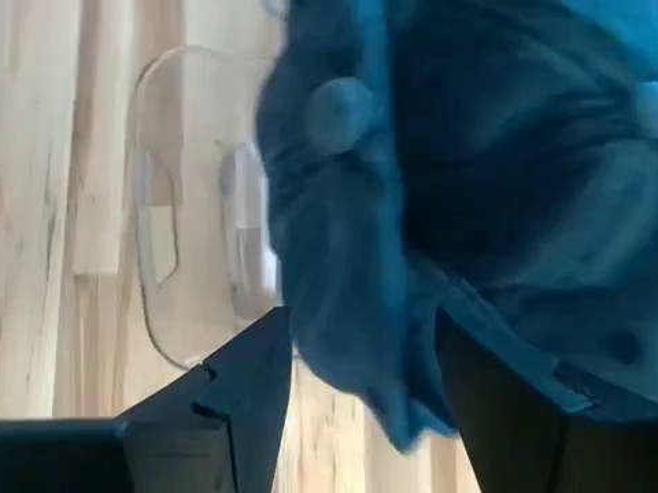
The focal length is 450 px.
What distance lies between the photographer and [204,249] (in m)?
0.331

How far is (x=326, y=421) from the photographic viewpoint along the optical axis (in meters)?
0.308

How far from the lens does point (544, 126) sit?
14.5 centimetres

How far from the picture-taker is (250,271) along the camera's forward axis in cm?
32.7

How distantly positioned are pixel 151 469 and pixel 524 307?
0.140 meters

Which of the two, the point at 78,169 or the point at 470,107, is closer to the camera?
the point at 470,107

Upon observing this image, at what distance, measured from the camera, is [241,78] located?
34.8 cm

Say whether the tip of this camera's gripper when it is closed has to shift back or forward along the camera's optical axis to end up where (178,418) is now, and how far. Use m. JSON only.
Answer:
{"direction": "back", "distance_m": 0.053}

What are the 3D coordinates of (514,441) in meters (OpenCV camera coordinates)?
(0.030, 0.032, 0.071)

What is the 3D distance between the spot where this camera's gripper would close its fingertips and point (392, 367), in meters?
0.015

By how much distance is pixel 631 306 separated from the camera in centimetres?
14.2

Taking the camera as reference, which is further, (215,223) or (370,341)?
(215,223)

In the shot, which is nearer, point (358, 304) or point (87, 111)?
point (358, 304)

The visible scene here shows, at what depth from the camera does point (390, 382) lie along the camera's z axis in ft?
0.380

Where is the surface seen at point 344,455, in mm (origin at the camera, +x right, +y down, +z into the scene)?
(11, 144, 304)

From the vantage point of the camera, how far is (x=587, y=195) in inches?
5.49

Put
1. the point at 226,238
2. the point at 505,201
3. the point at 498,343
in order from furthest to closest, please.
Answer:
the point at 226,238 > the point at 505,201 > the point at 498,343

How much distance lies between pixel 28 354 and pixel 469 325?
13.81 inches

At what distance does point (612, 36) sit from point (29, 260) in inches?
15.04

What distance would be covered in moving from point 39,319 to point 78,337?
3.5 cm

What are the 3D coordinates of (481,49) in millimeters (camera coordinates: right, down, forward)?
(51, -65, 147)

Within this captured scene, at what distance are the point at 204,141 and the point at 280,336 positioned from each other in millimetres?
286

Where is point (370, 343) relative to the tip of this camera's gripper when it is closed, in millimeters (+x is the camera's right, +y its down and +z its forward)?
(1, 7, 9)

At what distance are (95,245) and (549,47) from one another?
32.2 cm

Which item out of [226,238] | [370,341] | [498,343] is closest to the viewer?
[498,343]

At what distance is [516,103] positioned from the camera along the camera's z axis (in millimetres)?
146

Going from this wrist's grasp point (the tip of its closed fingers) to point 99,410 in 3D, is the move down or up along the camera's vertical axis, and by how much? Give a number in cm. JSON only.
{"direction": "down", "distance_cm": 10.0}
